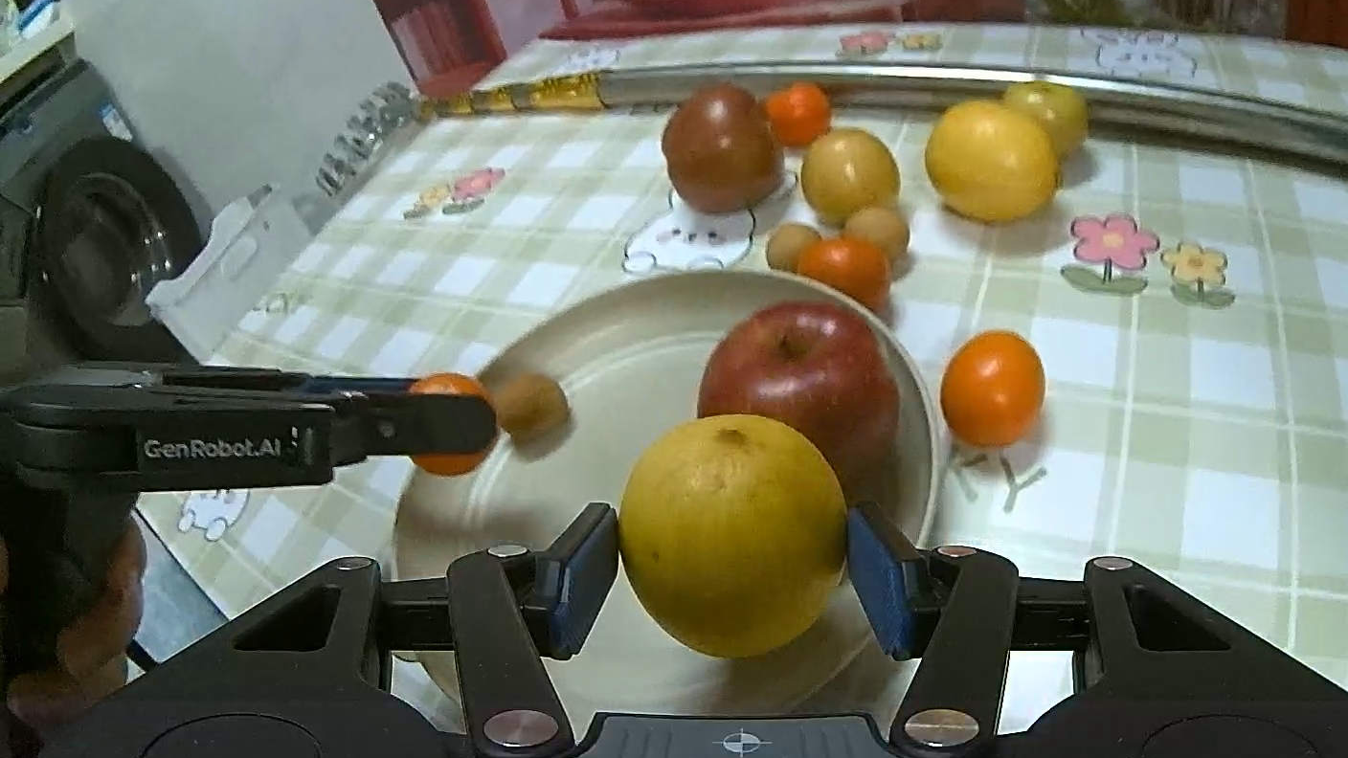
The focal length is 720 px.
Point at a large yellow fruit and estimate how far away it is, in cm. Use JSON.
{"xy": [730, 518], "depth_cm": 12.8}
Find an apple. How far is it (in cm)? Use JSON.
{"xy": [805, 367], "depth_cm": 20.4}
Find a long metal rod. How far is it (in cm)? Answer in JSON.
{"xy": [1321, 142], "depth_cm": 26.9}
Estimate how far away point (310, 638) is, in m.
0.072
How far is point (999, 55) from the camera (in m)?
0.434
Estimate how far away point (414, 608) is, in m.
0.086
